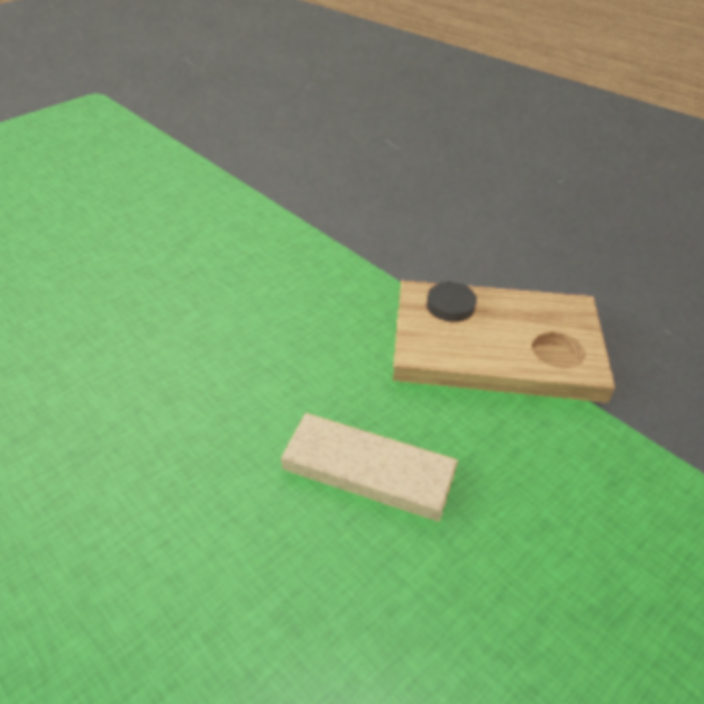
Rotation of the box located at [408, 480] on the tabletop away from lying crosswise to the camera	20°
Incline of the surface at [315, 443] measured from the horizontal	0°
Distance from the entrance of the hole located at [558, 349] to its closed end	0.3 inches
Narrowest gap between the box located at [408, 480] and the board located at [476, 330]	1.5 inches
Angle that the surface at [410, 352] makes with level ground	0°
